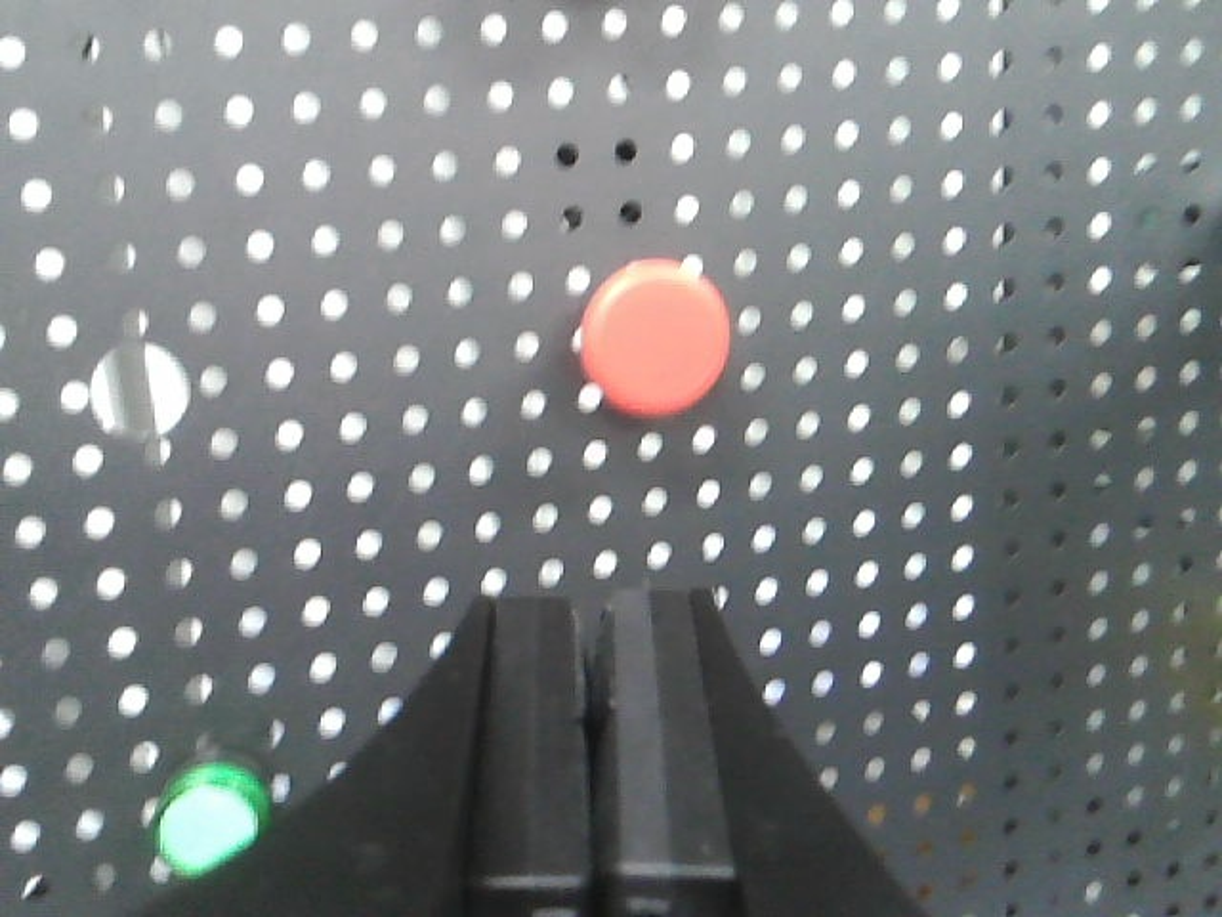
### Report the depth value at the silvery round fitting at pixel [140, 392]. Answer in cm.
23.5 cm

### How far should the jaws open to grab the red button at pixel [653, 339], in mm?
40 mm

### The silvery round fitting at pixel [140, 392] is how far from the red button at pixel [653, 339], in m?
0.129 m

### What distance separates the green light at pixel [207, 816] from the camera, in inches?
9.6 in

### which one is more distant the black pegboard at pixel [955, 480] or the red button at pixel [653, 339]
the black pegboard

